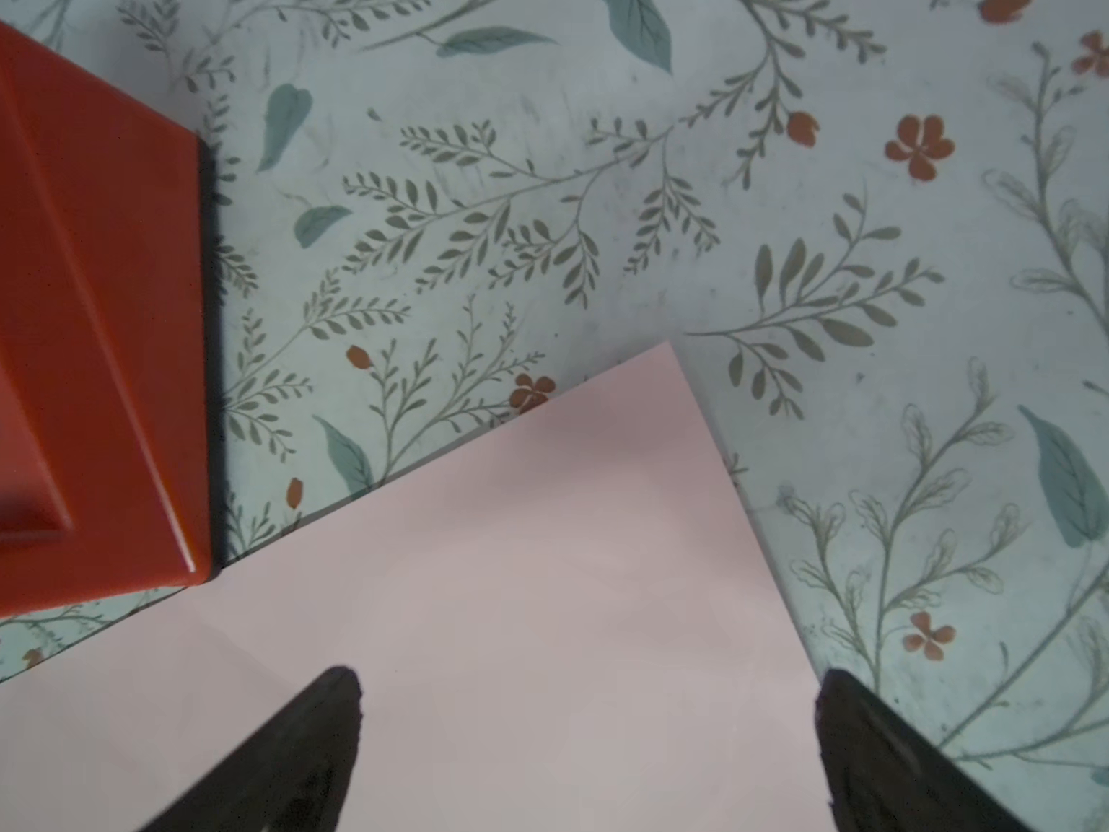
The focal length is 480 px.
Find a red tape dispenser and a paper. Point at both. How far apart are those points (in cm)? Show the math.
Red tape dispenser: at (53, 281), depth ≈ 13.1 cm
Paper: at (543, 597), depth ≈ 15.2 cm
Gap across the image ≈ 15.8 cm
Depth gap = 15.2 − 13.1 = 2.1 cm
Distance = √(gap across the image² + depth gap²) = √(15.8² + 2.1²) = 15.9 cm
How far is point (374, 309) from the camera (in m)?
0.17
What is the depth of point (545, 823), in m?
0.15
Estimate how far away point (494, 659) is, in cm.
15.4
